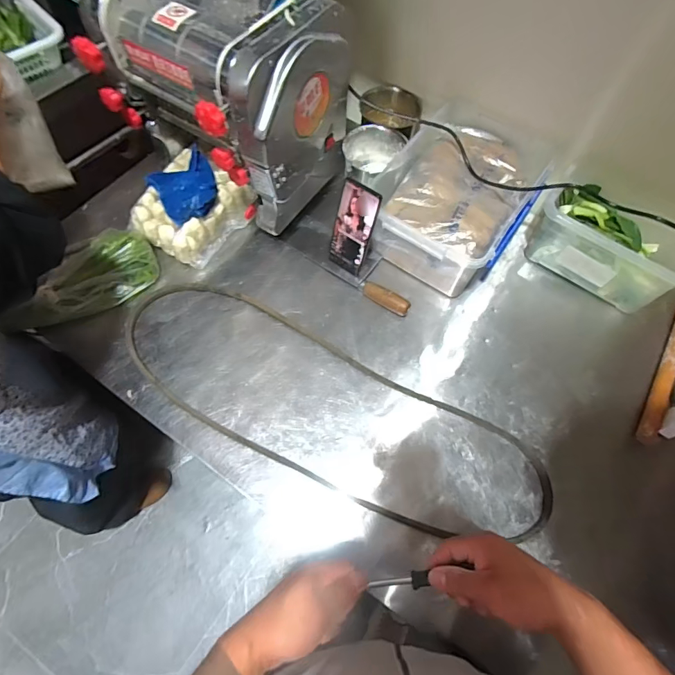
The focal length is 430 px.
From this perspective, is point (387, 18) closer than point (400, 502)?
No

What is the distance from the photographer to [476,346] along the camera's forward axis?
765 millimetres

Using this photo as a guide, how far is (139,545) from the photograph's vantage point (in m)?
1.293

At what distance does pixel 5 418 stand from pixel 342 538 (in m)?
0.988

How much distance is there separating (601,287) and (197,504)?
1233mm

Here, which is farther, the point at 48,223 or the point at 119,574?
the point at 119,574

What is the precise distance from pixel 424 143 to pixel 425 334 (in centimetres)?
40.3

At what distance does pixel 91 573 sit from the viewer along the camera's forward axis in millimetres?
1259

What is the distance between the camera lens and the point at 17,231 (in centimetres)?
49.6

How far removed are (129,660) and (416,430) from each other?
110.0 centimetres

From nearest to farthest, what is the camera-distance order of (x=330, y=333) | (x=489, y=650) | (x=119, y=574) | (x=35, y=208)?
(x=35, y=208) → (x=489, y=650) → (x=330, y=333) → (x=119, y=574)

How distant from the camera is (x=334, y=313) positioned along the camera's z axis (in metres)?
0.784

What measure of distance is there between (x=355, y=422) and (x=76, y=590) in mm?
1100

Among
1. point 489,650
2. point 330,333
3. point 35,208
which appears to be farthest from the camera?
point 330,333

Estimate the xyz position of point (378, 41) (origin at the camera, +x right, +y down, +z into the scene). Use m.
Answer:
(0.087, -0.623, 0.901)

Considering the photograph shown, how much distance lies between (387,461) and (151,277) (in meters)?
0.525

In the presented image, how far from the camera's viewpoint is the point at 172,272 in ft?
2.651

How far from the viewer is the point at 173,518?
132.4cm

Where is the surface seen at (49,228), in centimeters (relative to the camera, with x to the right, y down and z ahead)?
(-36.1, -13.7, 54.7)

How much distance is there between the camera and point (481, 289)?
0.821 meters

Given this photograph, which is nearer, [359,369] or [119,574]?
[359,369]

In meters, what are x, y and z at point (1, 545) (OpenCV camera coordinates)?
(-0.983, 0.608, 1.284)

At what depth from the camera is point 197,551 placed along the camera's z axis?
1.291 meters
